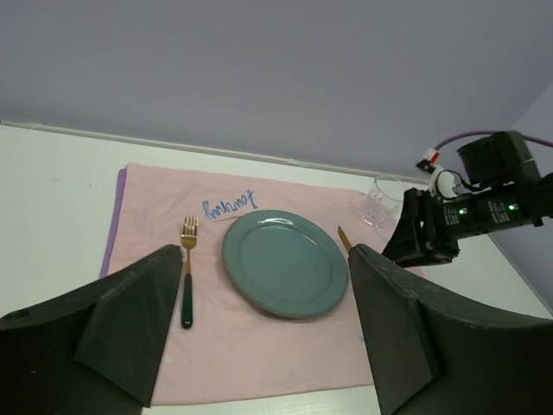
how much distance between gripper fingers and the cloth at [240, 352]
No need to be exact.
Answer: Close to 341 millimeters.
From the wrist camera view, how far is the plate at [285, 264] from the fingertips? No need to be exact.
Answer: Estimated at 420 millimeters.
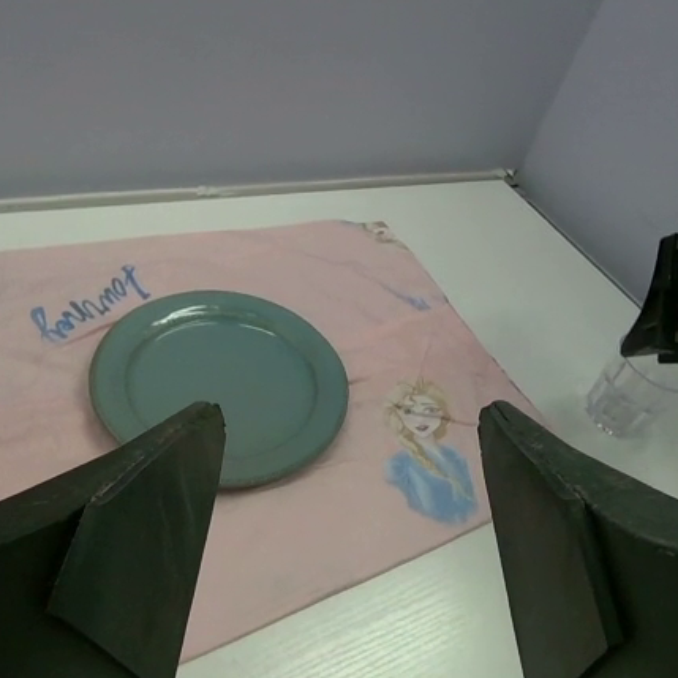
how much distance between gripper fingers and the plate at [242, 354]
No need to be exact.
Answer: Close to 440 millimeters.
